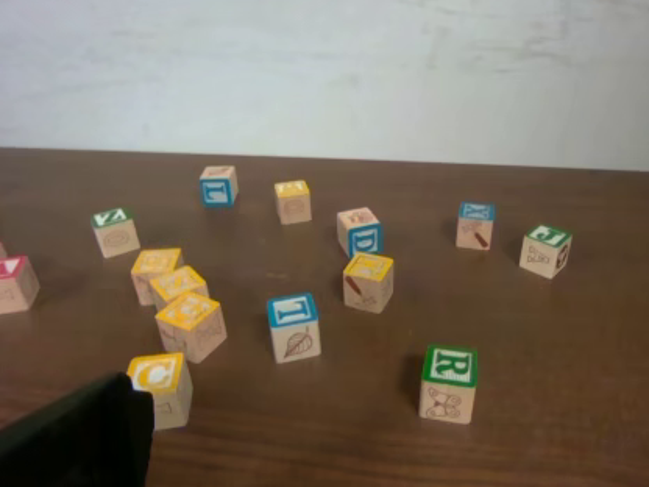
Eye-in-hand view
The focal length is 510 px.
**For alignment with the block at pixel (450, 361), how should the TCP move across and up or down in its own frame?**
3.7 cm right / 12.7 cm down

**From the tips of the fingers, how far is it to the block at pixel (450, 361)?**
~21.0 cm

